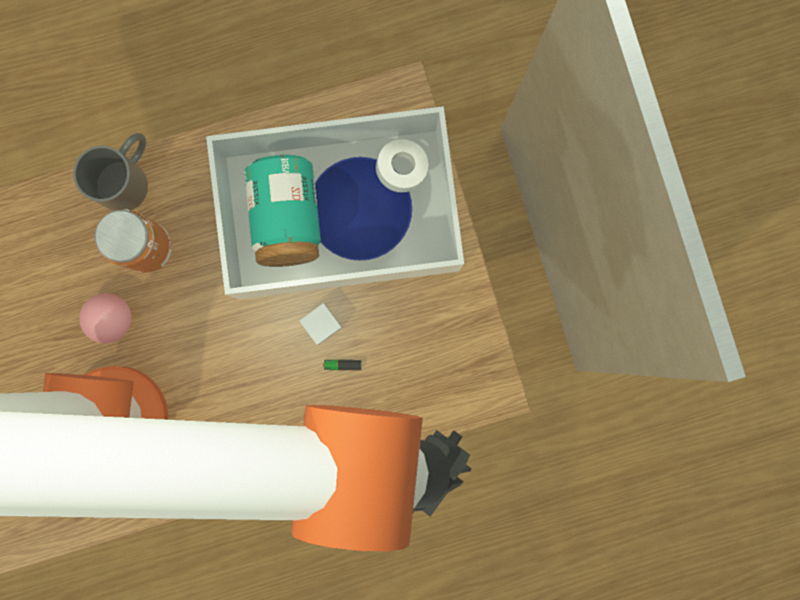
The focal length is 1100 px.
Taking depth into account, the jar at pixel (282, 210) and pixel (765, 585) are 1.42 m apart.
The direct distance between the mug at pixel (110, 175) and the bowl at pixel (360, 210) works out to 0.34 m.
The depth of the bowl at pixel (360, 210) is 1.49 m.
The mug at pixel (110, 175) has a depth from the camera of 1.50 m.
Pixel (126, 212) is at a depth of 1.36 m.
